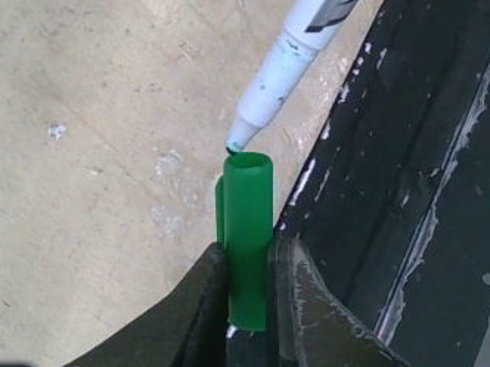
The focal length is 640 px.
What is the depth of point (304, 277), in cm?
11.6
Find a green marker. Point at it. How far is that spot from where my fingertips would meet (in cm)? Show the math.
Where the fingertips would meet: at (258, 249), depth ≈ 14.8 cm
Green marker: at (245, 184), depth ≈ 13.6 cm
Forward = object depth - fingertip depth = 13.6 - 14.8 = -1.2 cm
Right of the fingertips ≈ -0.2 cm
Down from the fingertips ≈ -1.6 cm
Total distance = √(forward² + right² + down²) = √((-1.2)² + (-0.2)² + (-1.6)²) = 2.0 cm
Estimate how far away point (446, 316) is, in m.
0.287
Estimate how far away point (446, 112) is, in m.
0.304
